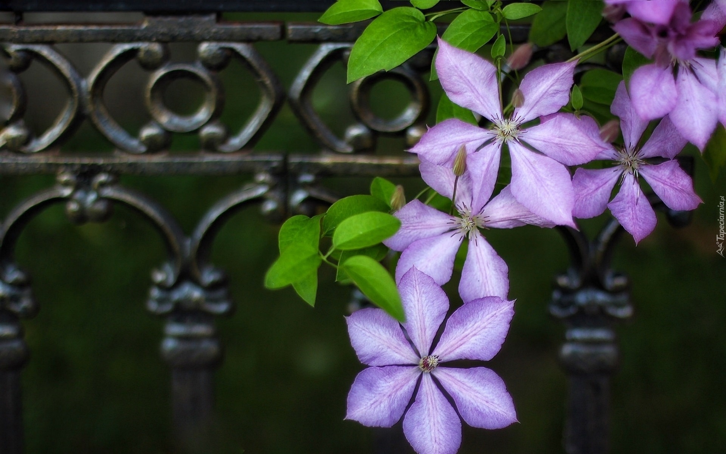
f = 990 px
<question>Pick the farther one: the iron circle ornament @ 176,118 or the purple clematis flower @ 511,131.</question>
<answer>iron circle ornament</answer>
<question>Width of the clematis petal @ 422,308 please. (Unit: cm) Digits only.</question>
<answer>3</answer>
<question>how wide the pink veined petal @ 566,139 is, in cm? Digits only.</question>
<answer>3</answer>
